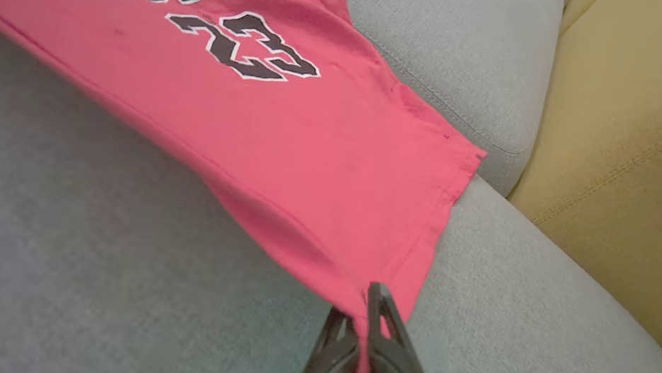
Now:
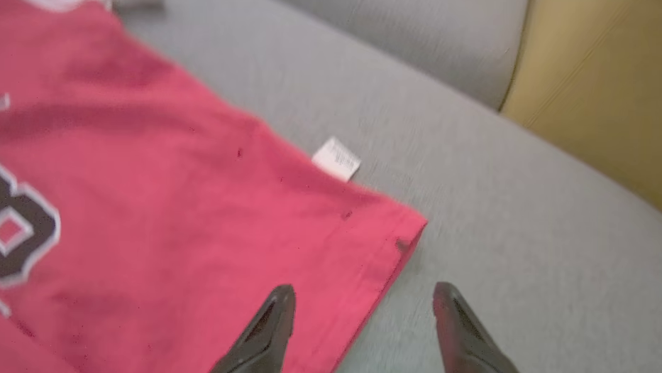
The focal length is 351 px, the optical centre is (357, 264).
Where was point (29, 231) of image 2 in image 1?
moved
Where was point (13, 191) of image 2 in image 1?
moved
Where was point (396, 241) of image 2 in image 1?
moved
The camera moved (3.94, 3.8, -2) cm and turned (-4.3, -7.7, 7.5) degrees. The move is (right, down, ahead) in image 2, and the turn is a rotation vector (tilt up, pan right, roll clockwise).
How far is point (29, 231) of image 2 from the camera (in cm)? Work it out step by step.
Same point in image 1: it moved, so can't triangulate
Estimated depth: about 15.6 cm
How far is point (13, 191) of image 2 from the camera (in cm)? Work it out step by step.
Same point in image 1: it moved, so can't triangulate
Estimated depth: about 16.2 cm
